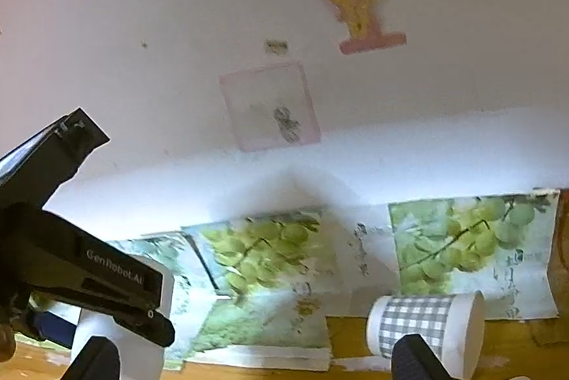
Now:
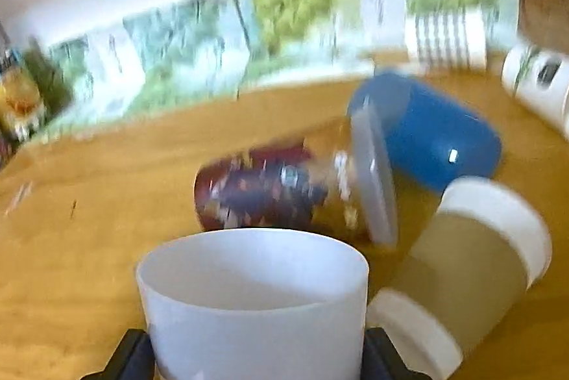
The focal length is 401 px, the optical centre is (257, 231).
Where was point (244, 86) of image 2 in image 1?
[192, 353]
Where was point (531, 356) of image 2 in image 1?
out of view
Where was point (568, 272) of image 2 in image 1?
out of view
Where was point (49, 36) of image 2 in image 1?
hidden
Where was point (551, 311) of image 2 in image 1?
out of view
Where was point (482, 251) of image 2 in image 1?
out of view
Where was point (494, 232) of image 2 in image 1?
out of view
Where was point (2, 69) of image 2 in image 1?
out of view
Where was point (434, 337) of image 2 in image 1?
out of view
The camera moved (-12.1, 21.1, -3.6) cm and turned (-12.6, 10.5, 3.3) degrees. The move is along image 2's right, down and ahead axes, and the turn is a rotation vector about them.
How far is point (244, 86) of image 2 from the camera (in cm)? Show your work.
Same point in image 1: (192, 353)
Lens distortion: too large to triangulate
Depth by eye: about 43.7 cm
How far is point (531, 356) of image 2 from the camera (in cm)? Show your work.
Same point in image 1: out of view, so can't triangulate
Depth by eye: about 17.1 cm
